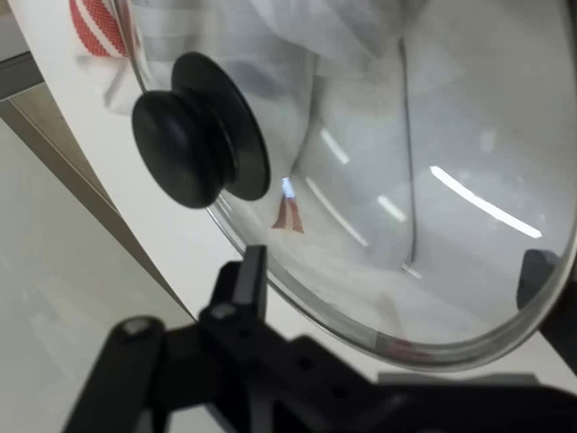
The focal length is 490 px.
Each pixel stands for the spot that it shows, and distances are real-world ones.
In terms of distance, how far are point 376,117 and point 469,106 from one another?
39 mm

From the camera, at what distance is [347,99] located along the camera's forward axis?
0.207m

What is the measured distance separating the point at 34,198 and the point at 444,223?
7.803 feet

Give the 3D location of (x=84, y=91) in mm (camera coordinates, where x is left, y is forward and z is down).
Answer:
(155, 374, -95)

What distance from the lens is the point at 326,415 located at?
80mm

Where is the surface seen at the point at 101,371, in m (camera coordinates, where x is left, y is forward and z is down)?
(0.036, 0.096, 0.030)

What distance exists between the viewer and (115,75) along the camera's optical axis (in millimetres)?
308

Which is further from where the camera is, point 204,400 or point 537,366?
point 537,366

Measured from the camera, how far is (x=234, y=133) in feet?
0.636

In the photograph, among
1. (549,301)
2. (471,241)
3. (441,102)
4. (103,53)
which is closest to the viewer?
(549,301)

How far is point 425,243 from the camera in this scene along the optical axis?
232 millimetres

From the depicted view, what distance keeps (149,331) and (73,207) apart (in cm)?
243.9

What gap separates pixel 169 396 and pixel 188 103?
4.60 inches

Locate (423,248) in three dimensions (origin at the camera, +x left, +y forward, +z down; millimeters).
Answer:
(-65, 235, 16)

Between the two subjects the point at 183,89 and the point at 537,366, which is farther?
the point at 537,366

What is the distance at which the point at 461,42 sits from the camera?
0.549 feet

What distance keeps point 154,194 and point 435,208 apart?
24.9 cm

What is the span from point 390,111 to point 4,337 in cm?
211.1

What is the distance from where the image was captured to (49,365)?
6.384ft

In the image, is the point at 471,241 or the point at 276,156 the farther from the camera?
the point at 276,156

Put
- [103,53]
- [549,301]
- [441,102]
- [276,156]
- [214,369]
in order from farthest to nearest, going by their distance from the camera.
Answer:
[103,53]
[276,156]
[441,102]
[549,301]
[214,369]

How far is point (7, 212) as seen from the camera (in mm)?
2159

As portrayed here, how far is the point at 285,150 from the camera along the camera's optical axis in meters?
0.247
